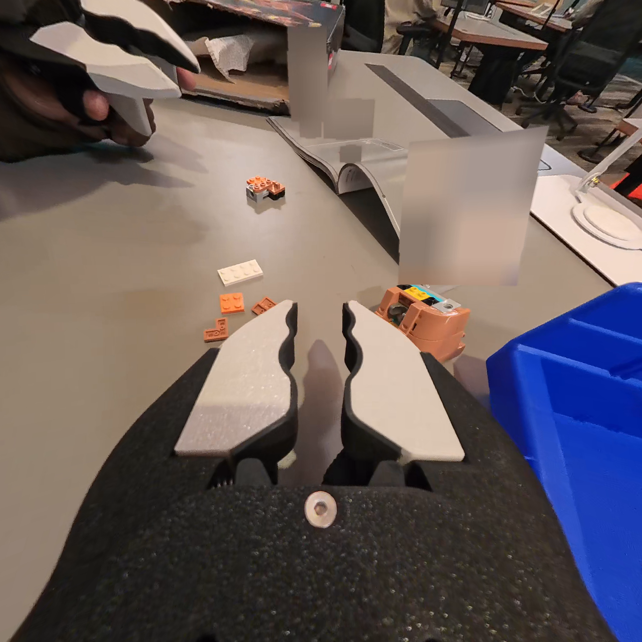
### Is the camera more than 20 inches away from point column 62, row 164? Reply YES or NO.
NO

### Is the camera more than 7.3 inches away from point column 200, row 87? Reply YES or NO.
YES

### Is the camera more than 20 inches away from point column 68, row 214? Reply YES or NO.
NO

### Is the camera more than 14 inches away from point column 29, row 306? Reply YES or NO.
NO

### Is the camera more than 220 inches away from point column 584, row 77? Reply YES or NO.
NO

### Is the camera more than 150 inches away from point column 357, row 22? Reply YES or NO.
NO

